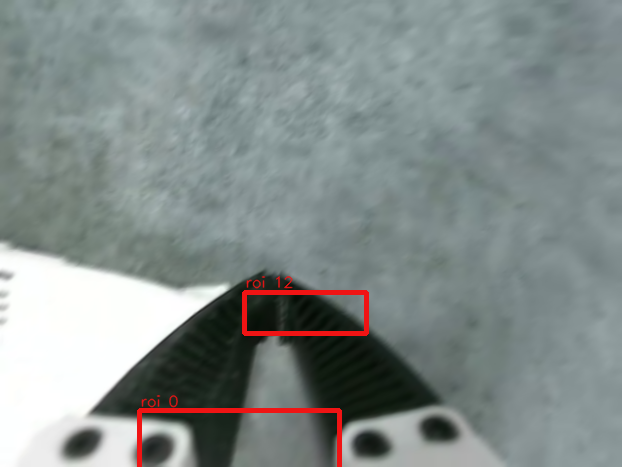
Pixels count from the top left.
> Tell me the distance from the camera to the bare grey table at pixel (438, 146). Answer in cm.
16.3
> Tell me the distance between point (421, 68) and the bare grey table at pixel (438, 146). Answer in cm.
2.8
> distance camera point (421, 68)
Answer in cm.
15.7
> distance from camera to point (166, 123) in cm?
14.7
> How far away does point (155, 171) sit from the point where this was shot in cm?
14.9
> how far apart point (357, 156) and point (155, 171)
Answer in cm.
7.1
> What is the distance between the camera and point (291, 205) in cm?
15.8
